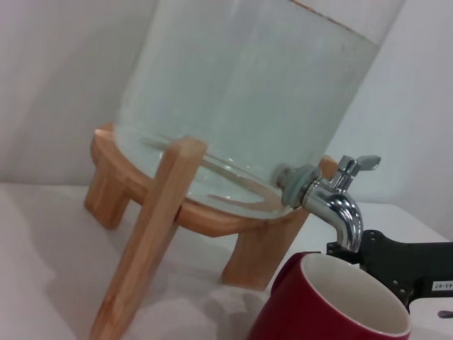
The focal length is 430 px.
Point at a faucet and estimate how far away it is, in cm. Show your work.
Pixel: (333, 202)
Edge pixels: (276, 183), (355, 201)
Size in the image = sqrt((355 - 276)^2 + (201 - 183)^2) = 81 px
Actual size ≈ 5.0 cm
Depth = focal length * actual size / size in the image = 430 * 5.0 / 81 = 26.5 cm
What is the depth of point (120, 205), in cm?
37.6
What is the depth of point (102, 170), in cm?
26.4
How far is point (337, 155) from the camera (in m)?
0.674
